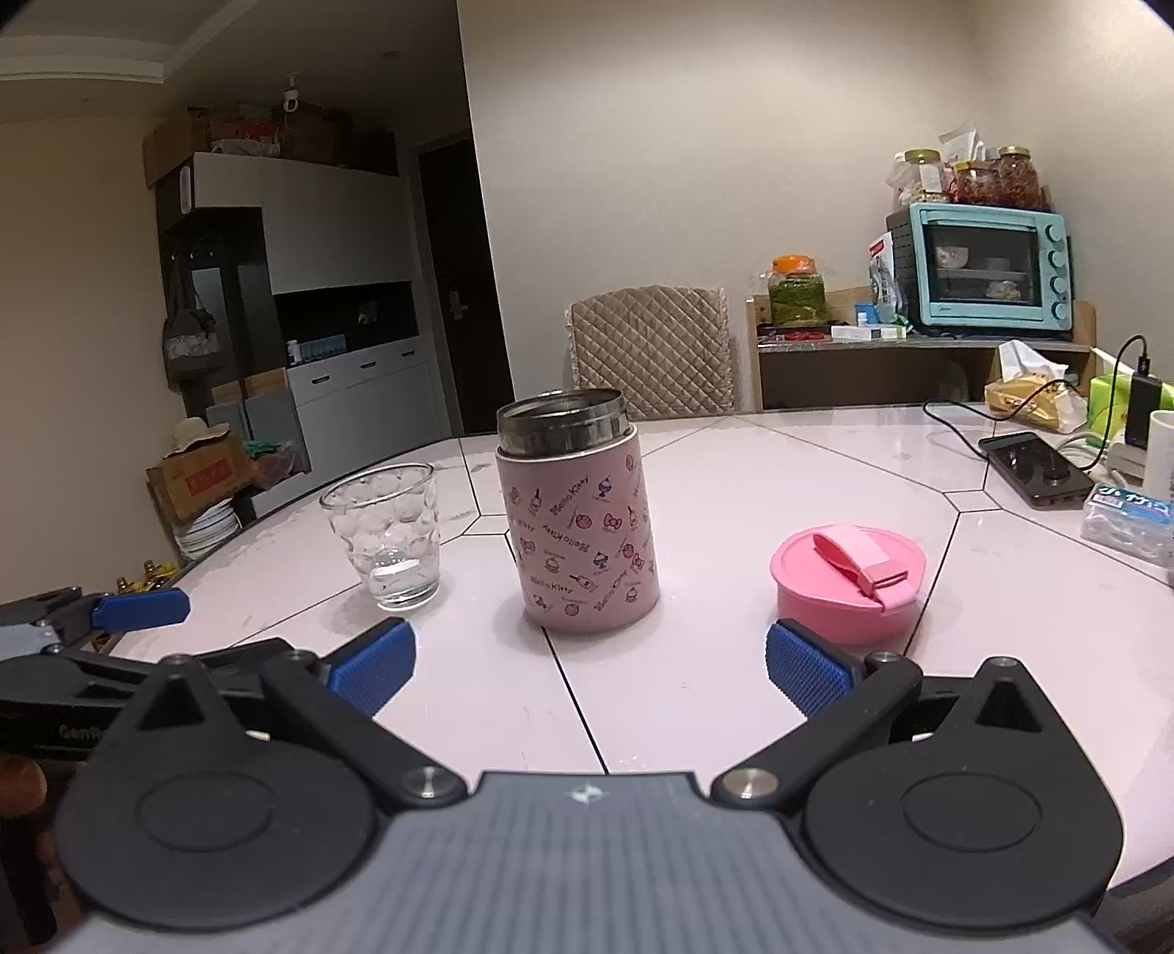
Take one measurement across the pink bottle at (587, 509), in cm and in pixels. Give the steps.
Real size ≈ 7.7 cm
Edges: (509, 521), (647, 501)
Size in the image = sqrt((647 - 509)^2 + (521 - 501)^2) = 139 px
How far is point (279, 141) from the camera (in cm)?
185.0
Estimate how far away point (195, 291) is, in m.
1.85
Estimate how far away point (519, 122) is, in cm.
133.1
